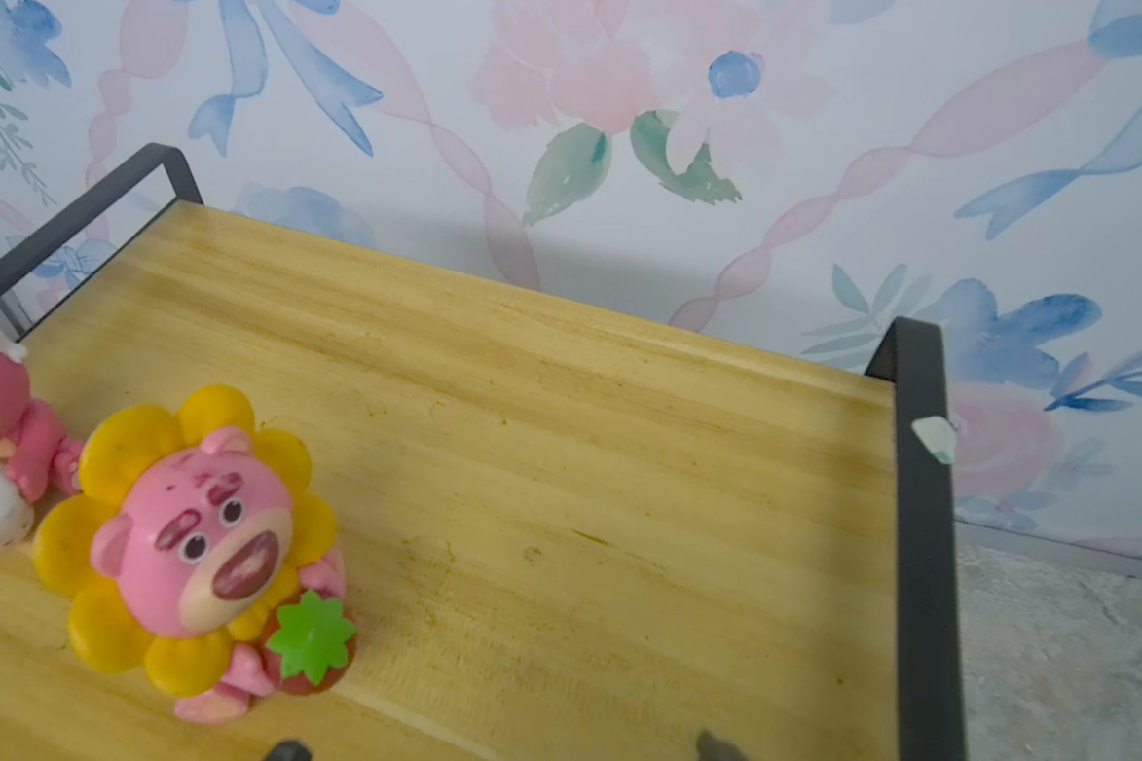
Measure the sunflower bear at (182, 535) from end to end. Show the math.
Real size ≈ 6.8 cm
Edge pixels: (139, 406), (243, 712)
Size in pixels = √((243 - 139)² + (712 - 406)²) = 323 px
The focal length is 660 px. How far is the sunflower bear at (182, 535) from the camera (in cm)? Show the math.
Distance from the camera = focal length · real size / size in pixels = 660 · 6.8 / 323 = 13.9 cm
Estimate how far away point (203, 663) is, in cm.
13.5
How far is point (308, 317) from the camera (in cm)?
23.9
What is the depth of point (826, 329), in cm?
50.0
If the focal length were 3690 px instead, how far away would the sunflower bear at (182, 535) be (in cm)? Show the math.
Distance from the camera = focal length · real size / size in pixels = 3690 · 6.8 / 323 = 77.7 cm
